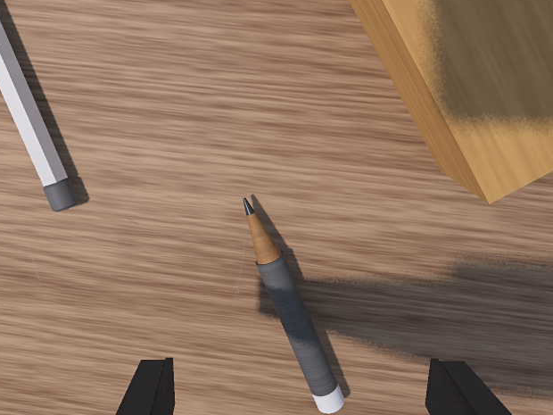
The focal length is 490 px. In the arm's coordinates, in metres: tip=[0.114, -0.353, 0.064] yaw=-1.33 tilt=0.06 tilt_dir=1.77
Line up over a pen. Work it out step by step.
Pen: pixel (294, 316)
Spot straight below the gripper: (293, 299)
Offset right in the picture: about 0.001 m
Offset up in the picture: about -0.006 m
Picture right, in the arm's axes = (cos(yaw), sin(yaw)) = (cos(-1.33), sin(-1.33)) = (0.238, -0.971)
Picture up, in the arm's axes = (-sin(yaw), cos(yaw)) = (0.971, 0.238)
Move = offset right * picture right + offset up * picture up = 0.001 * (0.238, -0.971) + (-0.006) * (0.971, 0.238) = (-0.006, -0.002) m
Goal = tip + move = (0.114, -0.353) + (-0.006, -0.002) = (0.108, -0.355) m
Length of the move = sqrt((-0.006)^2 + (-0.002)^2) = 0.006 m
Lined up before the move (within 0.02 m)? 0.006 < 0.02, so yes
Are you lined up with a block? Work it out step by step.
Block: pixel (490, 78)
Spot straight below the gripper: (293, 299)
Offset right in the picture: about 0.044 m
Offset up in the picture: about 0.076 m
Picture right, in the arm's axes = (cos(yaw), sin(yaw)) = (cos(-1.33), sin(-1.33)) = (0.238, -0.971)
Picture up, in the arm's axes = (-sin(yaw), cos(yaw)) = (0.971, 0.238)
Move = offset right * picture right + offset up * picture up = 0.044 * (0.238, -0.971) + 0.076 * (0.971, 0.238) = (0.084, -0.025) m
Goal = tip + move = (0.114, -0.353) + (0.084, -0.025) = (0.198, -0.378) m
Length of the move = sqrt(0.084^2 + (-0.025)^2) = 0.088 m
Lined up (within 0.02 m)? 0.088 >= 0.02, so no
